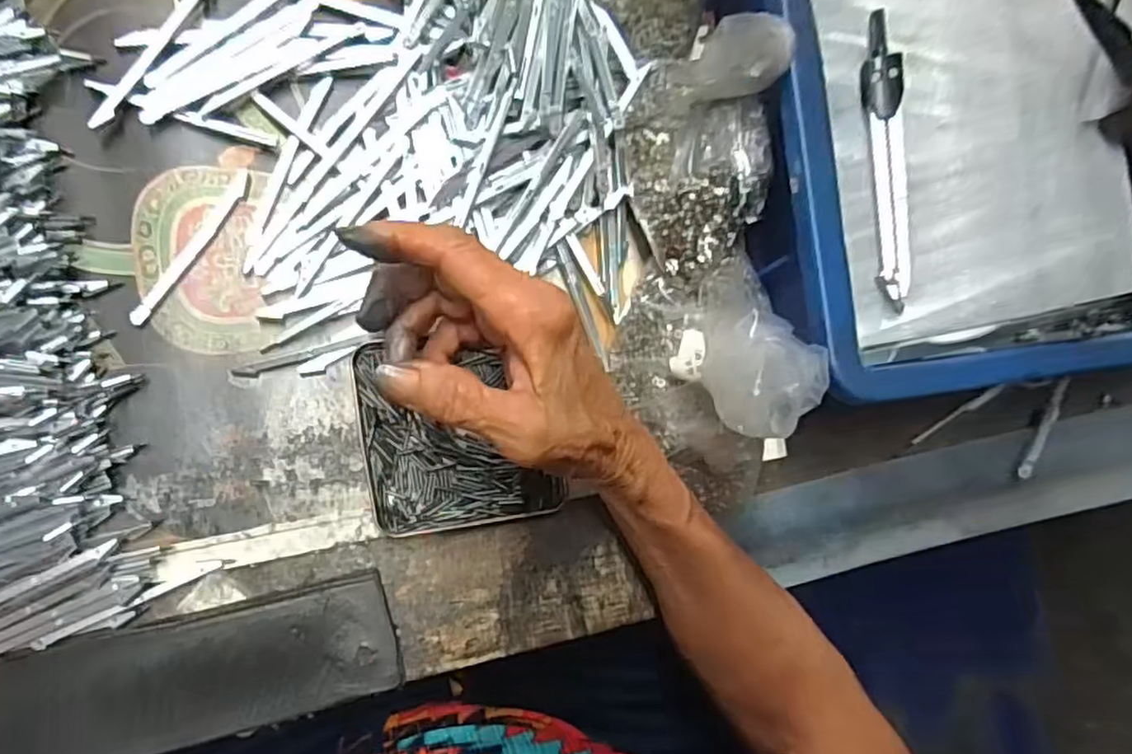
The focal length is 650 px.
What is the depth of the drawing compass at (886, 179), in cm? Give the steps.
Edge pixels: (876, 9), (901, 312)
Real size ~ 12.5 cm
Size in pixels = sqrt((901 - 876)**2 + (312 - 9)**2) = 304 px
Distance = focal length * real size / size in pixels = 650 * 12.5 / 304 = 26.7 cm
